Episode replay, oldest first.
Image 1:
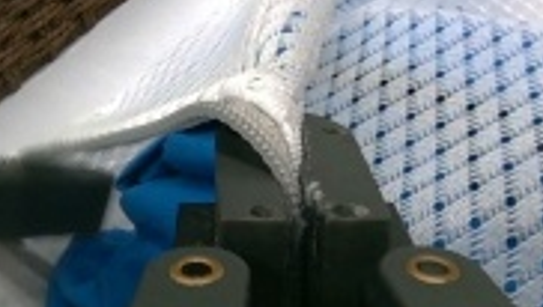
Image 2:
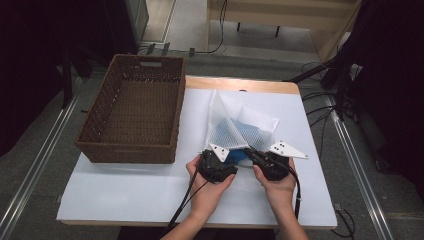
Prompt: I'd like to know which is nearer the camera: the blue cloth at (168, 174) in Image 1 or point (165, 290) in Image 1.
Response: Point (165, 290) in Image 1, I think.

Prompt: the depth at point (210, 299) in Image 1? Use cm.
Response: 6.8 centimeters, roughly.

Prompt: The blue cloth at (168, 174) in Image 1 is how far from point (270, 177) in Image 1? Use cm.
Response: Looks like 7.1 centimeters.

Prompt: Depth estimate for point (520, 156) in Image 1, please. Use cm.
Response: The camera is 13.8 centimeters from point (520, 156) in Image 1.

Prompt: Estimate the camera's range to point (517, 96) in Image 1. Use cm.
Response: About 15.2 centimeters from the camera.

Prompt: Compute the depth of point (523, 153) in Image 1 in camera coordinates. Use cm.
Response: 13.9 centimeters, roughly.

